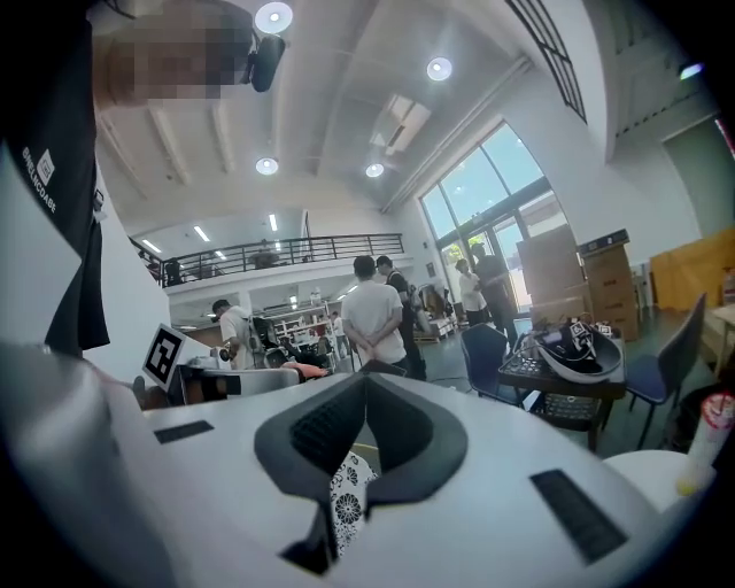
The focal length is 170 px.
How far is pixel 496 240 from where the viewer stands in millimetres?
3404

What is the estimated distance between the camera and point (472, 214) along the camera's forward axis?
3.777 metres

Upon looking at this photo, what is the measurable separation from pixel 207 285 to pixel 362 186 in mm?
5765

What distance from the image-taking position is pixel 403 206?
564.1cm

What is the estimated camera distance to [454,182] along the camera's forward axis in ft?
13.094

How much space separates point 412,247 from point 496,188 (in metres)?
3.080

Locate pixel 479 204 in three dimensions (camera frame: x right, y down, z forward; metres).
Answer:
(2.712, -2.066, 3.564)

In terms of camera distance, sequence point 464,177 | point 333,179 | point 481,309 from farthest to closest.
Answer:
1. point 333,179
2. point 464,177
3. point 481,309

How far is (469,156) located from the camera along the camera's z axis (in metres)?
3.358

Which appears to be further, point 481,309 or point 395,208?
point 395,208

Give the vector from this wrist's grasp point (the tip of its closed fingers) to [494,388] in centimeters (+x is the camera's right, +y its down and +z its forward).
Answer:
(82.1, 59.1, 77.6)

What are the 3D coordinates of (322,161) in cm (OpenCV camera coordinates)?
(-138.4, -382.3, 438.4)

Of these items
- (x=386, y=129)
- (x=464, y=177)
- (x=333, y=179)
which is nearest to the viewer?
(x=386, y=129)

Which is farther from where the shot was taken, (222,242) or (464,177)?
(222,242)

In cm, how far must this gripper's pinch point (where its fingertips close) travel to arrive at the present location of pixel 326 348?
377.5

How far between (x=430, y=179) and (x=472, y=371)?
5115 millimetres

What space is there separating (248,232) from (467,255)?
7366mm

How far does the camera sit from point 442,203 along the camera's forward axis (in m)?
4.518

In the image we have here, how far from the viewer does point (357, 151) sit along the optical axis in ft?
13.879

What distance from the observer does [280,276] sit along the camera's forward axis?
4.220 metres

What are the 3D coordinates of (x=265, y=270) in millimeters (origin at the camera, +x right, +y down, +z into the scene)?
(-2634, -485, 4049)

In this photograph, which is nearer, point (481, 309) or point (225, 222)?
point (481, 309)

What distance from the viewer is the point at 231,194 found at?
13.142 feet

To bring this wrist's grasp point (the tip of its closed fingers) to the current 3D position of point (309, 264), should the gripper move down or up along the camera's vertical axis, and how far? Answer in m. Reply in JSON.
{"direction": "up", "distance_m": 0.720}

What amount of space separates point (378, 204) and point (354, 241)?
187.9 centimetres

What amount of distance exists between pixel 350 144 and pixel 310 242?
310.0 centimetres

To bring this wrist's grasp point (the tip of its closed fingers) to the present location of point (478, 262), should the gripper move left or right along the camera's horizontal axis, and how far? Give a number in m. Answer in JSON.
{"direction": "right", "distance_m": 1.613}
